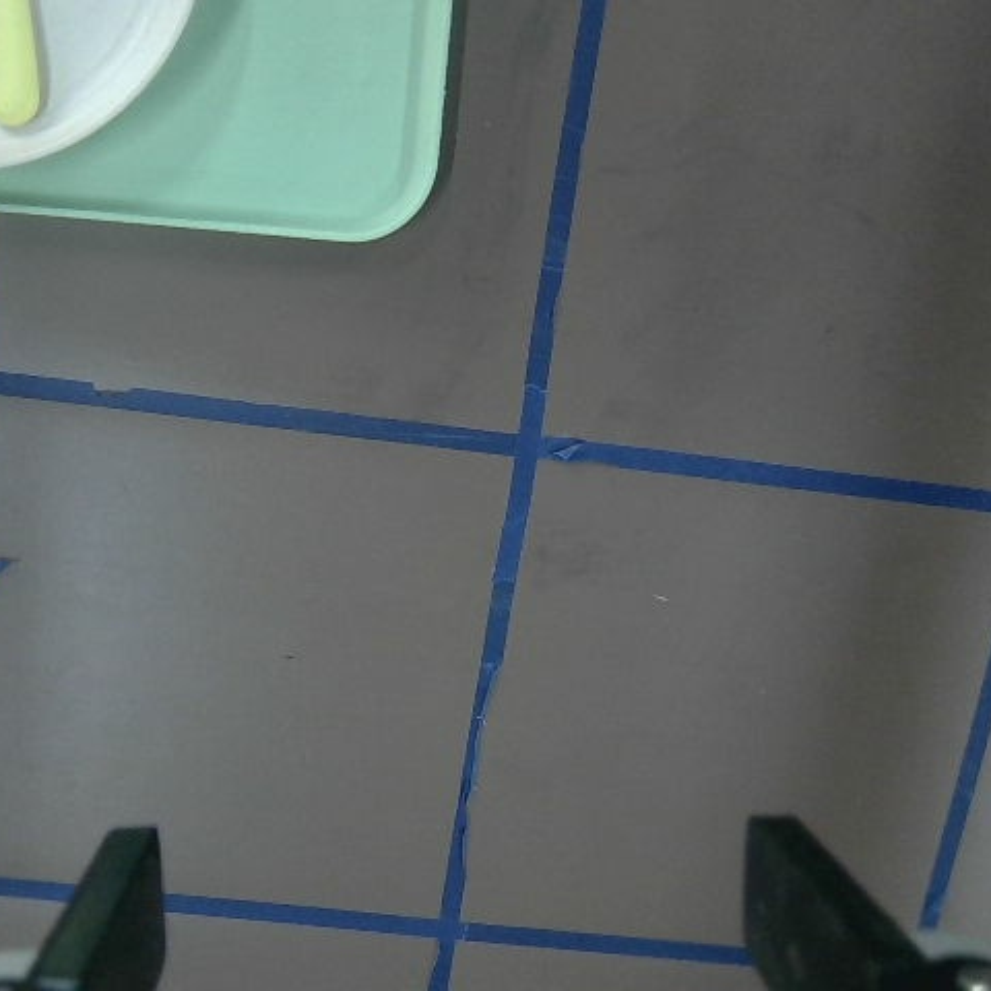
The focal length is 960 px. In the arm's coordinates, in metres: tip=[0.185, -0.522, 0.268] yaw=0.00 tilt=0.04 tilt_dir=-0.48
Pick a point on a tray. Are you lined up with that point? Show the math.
Tray: pixel (285, 122)
Going straight down, the gripper lands at: (386, 556)
Gap right in the image ≈ -0.037 m
Gap up in the image ≈ 0.181 m
Image right, in the arm's axes = (cos(yaw), sin(yaw)) = (cos(0.00), sin(0.00)) = (1.000, 0.000)
Image up, in the arm's axes = (-sin(yaw), cos(yaw)) = (0.000, 1.000)
Move = gap right * image right + gap up * image up = -0.037 * (1.000, 0.000) + 0.181 * (0.000, 1.000) = (-0.037, 0.181) m
Target = tip + move = (0.185, -0.522) + (-0.037, 0.181) = (0.148, -0.341) m
Length of the move = sqrt((-0.037)^2 + 0.181^2) = 0.185 m
Lined up (within 0.02 m)? 0.185 >= 0.02, so no
